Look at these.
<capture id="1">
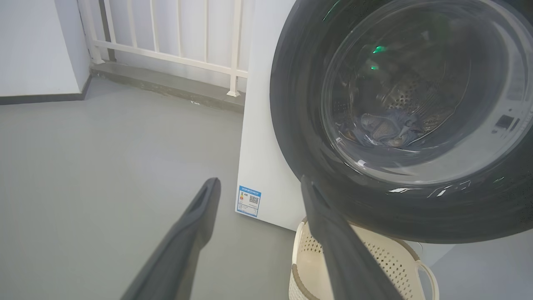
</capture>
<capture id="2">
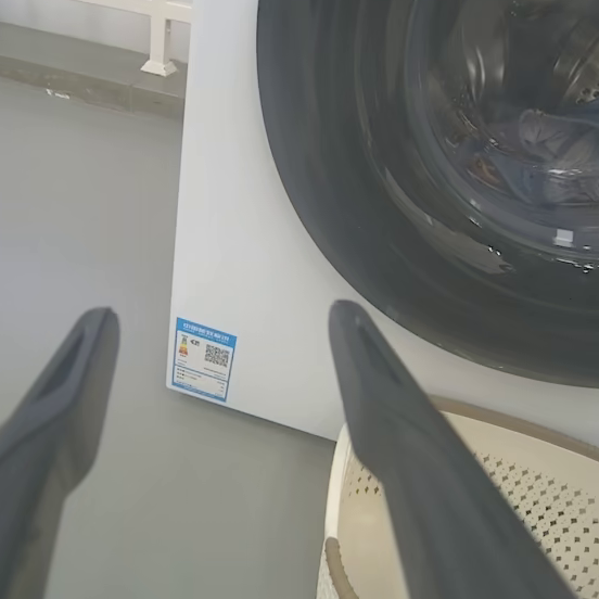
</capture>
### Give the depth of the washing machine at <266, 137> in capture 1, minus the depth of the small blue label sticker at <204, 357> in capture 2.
-9.7 centimeters

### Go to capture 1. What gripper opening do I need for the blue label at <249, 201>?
Around 6.8 centimeters

